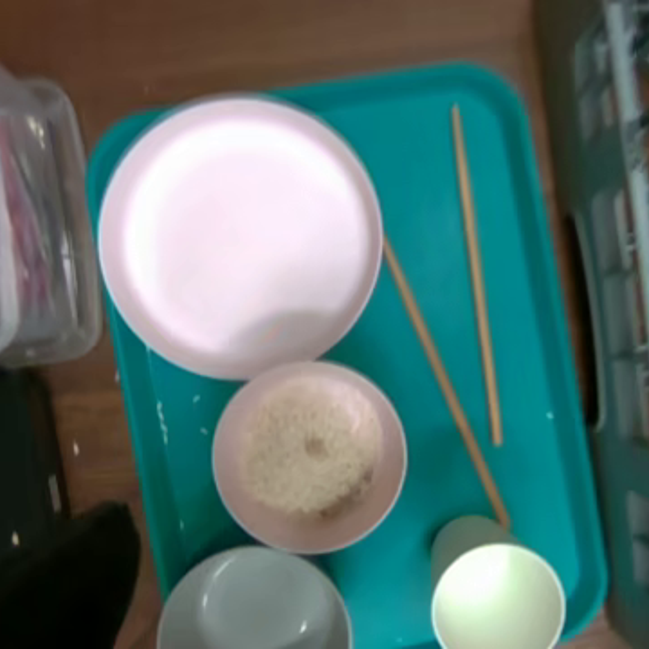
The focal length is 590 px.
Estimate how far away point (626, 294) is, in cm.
35.4
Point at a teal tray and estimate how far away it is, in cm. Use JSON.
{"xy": [388, 109], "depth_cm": 41.4}
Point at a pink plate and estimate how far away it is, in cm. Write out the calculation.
Position in the image: (240, 231)
Edge pixels: (103, 275), (375, 197)
Apparent span = √((375 − 103)² + (275 − 197)²) = 283 px
True span ≈ 18.6 cm
Distance = focal length × true span / apparent span = 590 × 18.6 / 283 = 38.8 cm
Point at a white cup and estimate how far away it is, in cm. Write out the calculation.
Position in the image: (500, 597)
Edge pixels: (435, 582), (559, 582)
Apparent span = 559 − 435 = 124 px
True span ≈ 7.3 cm
Distance = focal length × true span / apparent span = 590 × 7.3 / 124 = 34.7 cm
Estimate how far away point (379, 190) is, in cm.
41.3
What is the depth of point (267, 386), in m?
0.372
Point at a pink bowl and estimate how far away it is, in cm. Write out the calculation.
Position in the image: (300, 534)
Edge pixels: (213, 458), (406, 458)
Apparent span = 406 − 213 = 193 px
True span ≈ 12.0 cm
Distance = focal length × true span / apparent span = 590 × 12.0 / 193 = 36.7 cm
